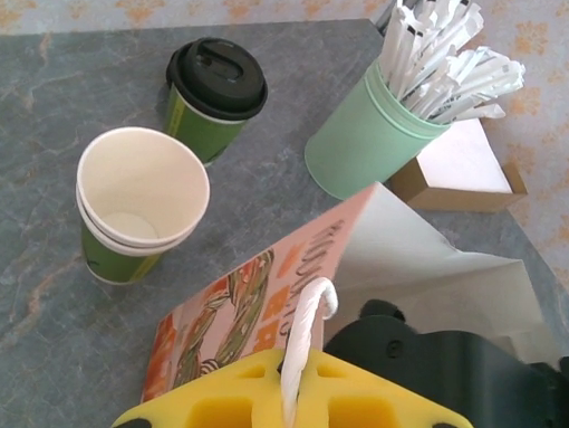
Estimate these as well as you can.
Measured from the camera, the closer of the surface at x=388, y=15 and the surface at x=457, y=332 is the surface at x=457, y=332.
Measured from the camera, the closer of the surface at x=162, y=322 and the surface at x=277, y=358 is the surface at x=277, y=358.
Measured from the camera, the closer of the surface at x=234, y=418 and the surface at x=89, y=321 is the surface at x=234, y=418.
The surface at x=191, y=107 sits 379 mm from the camera.
